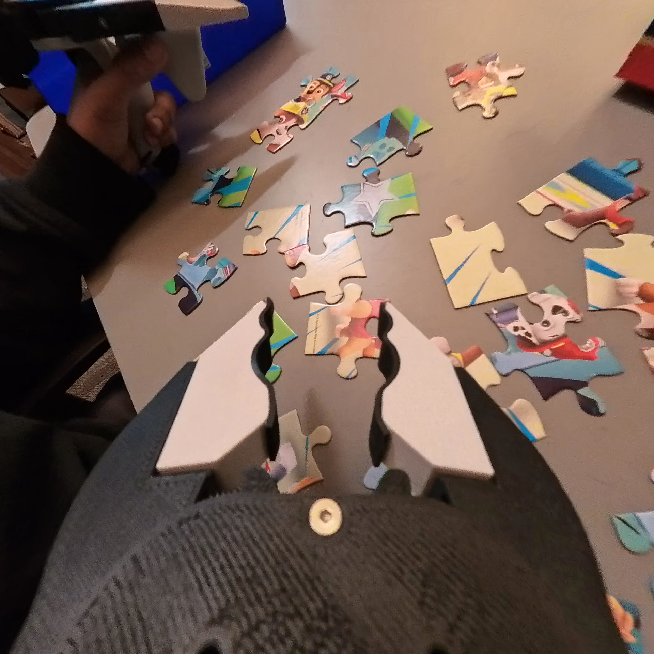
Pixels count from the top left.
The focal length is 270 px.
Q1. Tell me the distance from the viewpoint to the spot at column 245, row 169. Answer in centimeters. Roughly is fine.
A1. 27

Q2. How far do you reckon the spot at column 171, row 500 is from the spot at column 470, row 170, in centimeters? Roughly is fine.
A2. 26

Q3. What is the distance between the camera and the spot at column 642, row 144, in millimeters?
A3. 188

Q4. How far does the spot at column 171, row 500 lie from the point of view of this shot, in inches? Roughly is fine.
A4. 2

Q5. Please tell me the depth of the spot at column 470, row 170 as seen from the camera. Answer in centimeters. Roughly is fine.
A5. 21

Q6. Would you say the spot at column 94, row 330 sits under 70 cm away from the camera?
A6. yes

